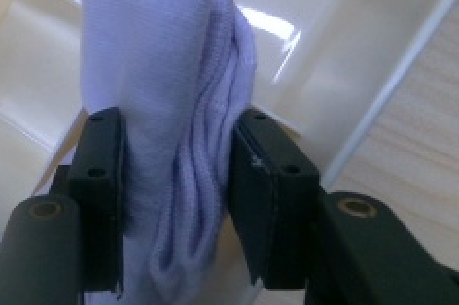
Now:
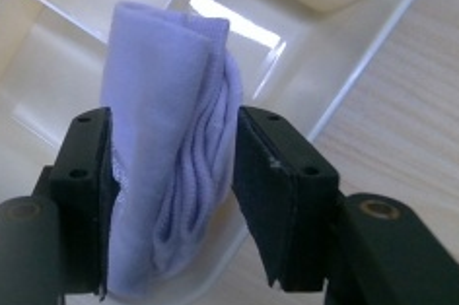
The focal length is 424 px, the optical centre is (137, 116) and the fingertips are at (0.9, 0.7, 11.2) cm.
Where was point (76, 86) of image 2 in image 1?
[67, 74]
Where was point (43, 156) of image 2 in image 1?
[33, 158]
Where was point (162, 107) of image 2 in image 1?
[152, 86]
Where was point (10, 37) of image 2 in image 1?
out of view
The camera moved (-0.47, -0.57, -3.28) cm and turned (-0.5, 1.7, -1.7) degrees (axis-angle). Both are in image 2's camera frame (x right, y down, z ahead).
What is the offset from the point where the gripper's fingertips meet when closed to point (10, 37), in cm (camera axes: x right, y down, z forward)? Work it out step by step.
Match in image 1: out of view, so can't triangulate
Estimated depth ≈ 18.9 cm
Right of the camera = (x - centre x) × depth / focal length = (10 - 137) × 18.9 / 424 = -5.7 cm
Down from the camera = (y - centre y) × depth / focal length = (37 - 116) × 18.9 / 424 = -3.5 cm
Offset = (right, down, depth) - fingertips = (-5.7, -3.5, 18.9) - (0.9, 0.7, 11.2) = (-6.6, -4.2, 7.7) cm
If I closed now, would that point be between the fingertips? no
